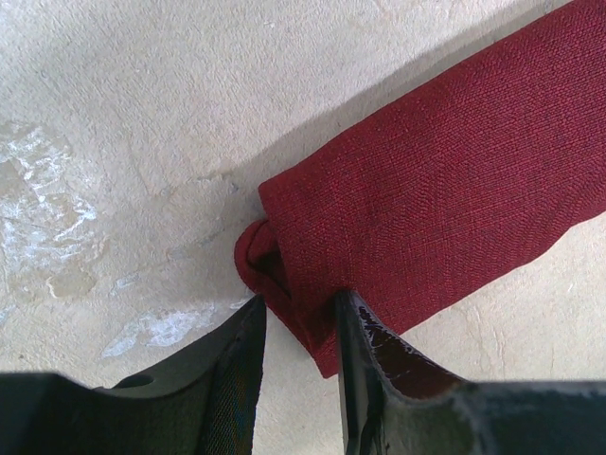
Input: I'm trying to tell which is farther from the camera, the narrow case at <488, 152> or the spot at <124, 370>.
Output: the spot at <124, 370>
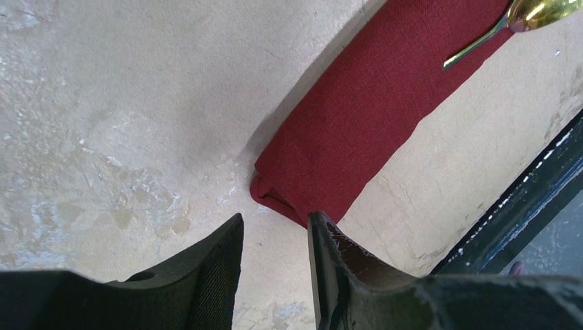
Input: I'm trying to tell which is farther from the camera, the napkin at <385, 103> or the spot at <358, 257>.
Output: the napkin at <385, 103>
